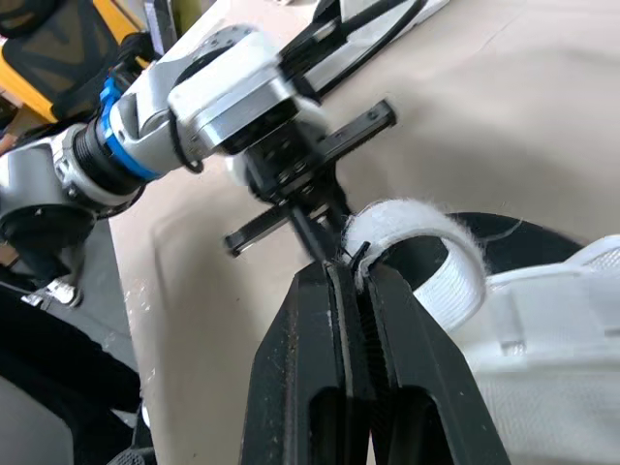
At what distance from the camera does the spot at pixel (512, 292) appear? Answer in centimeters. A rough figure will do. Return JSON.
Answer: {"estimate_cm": 14}
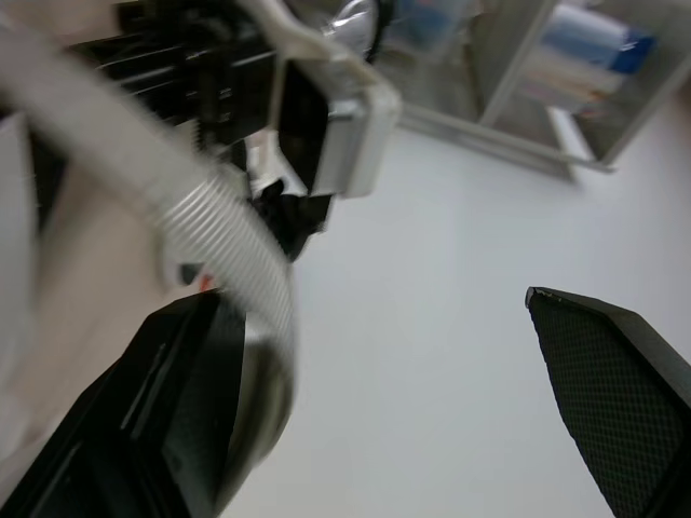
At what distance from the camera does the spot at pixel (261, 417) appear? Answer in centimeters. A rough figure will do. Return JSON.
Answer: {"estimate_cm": 9}
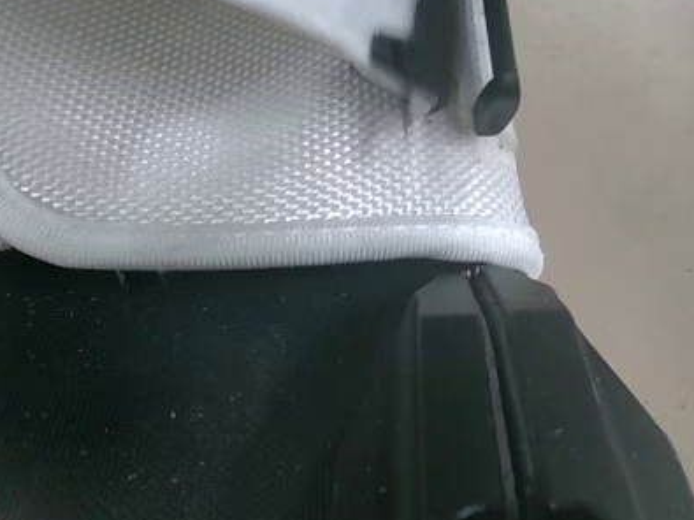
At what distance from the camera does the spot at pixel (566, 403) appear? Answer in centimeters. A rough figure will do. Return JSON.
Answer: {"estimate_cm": 6}
